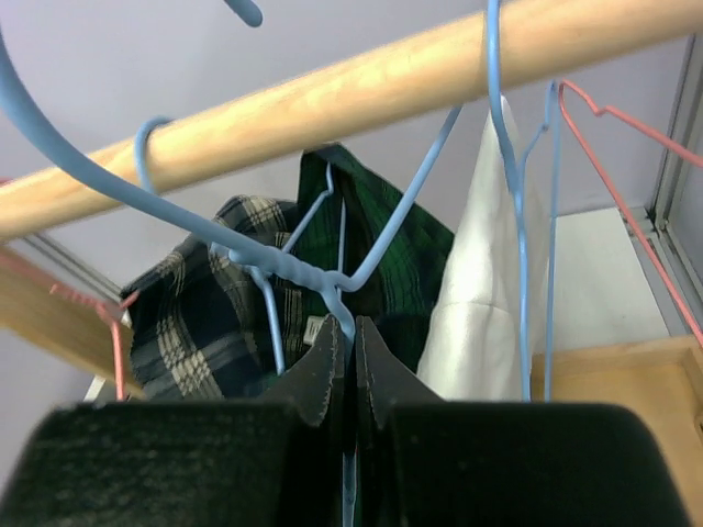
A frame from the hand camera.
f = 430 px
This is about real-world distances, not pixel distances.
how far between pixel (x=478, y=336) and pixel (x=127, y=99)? About 65.7 cm
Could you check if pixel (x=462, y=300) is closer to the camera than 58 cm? Yep
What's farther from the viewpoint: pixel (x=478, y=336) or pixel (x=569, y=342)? Pixel (x=569, y=342)
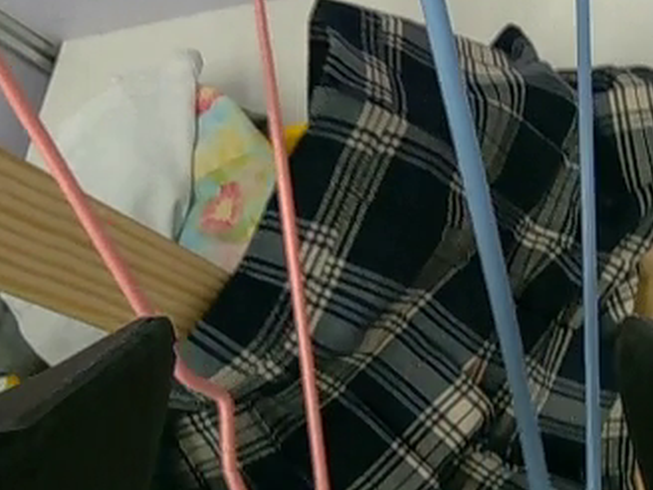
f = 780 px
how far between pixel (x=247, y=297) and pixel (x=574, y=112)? About 26.3 cm
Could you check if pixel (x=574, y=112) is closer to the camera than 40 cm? Nope
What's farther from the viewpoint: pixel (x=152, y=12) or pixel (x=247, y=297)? Pixel (x=152, y=12)
